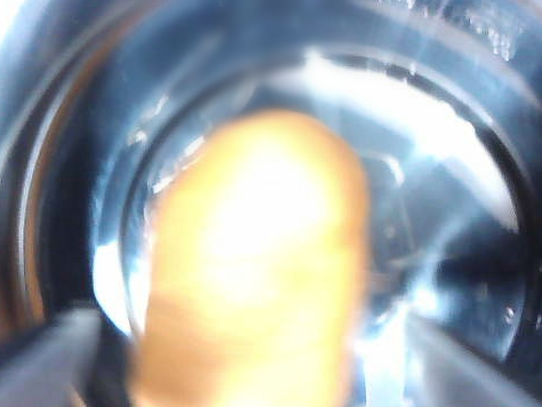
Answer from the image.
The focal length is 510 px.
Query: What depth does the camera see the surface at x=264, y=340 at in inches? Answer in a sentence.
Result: From where the picture was taken, the surface at x=264, y=340 is about 4.5 inches away.
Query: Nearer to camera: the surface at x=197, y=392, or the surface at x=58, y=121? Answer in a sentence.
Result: Checking the surface at x=197, y=392 against the surface at x=58, y=121, the one with less depth is the surface at x=197, y=392.
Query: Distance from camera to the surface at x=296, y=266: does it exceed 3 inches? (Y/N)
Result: Y
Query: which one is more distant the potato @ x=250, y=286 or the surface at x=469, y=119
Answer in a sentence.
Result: Given the potato @ x=250, y=286 and the surface at x=469, y=119, the farther one from the lens is the surface at x=469, y=119.
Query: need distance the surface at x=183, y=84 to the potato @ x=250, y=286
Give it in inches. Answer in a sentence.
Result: A string stretched from the surface at x=183, y=84 to the potato @ x=250, y=286 would measure 3.1 inches.
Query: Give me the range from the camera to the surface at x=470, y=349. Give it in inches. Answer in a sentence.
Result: In this image, the depth of the surface at x=470, y=349 is roughly 4.2 inches.
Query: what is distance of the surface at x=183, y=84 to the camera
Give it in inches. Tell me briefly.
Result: The depth of the surface at x=183, y=84 is 6.4 inches.
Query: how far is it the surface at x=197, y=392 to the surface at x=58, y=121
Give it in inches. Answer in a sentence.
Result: The Euclidean distance from the surface at x=197, y=392 to the surface at x=58, y=121 measures 3.2 inches.
